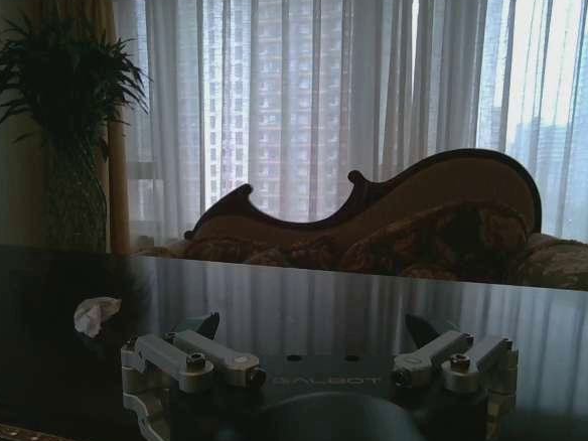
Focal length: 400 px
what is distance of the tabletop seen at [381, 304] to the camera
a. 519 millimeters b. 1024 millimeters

a

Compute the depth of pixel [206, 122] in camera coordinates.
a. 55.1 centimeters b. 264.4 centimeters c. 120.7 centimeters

b

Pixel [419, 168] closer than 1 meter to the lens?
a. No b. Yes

a

